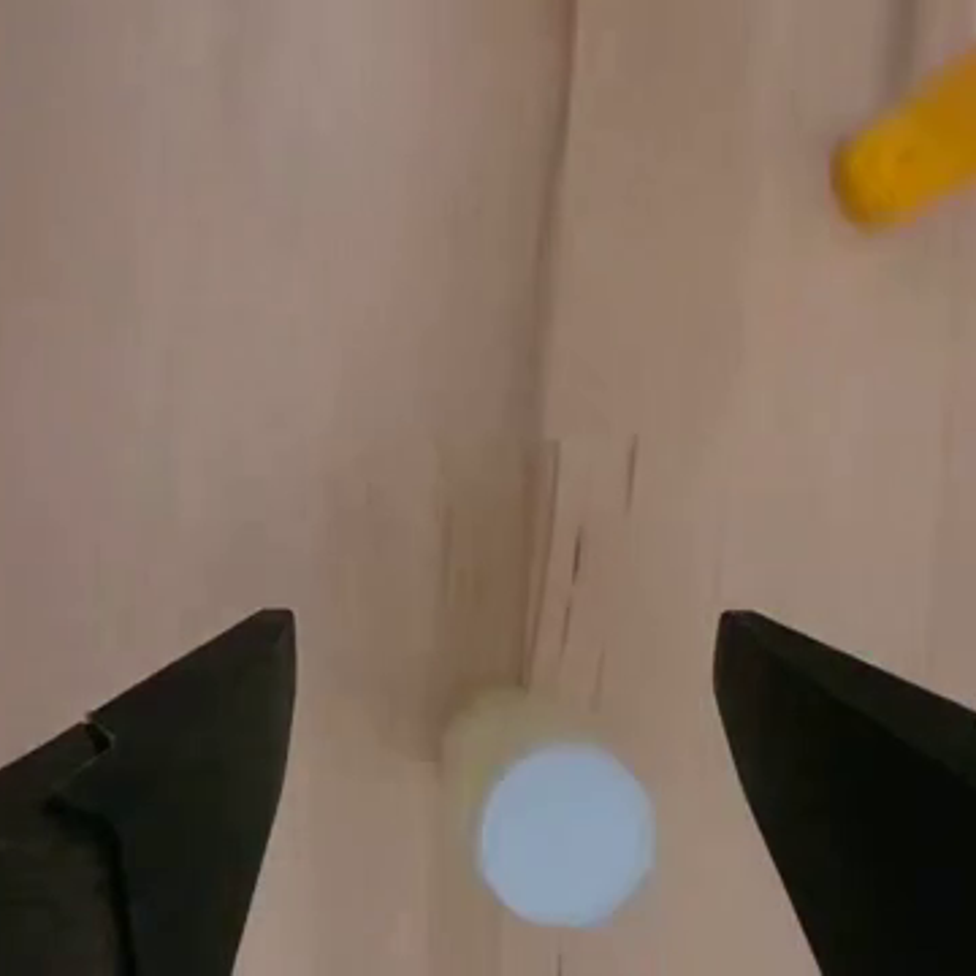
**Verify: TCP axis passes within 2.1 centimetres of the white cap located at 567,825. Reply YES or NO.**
NO

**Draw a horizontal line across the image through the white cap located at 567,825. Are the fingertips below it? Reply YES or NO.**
NO

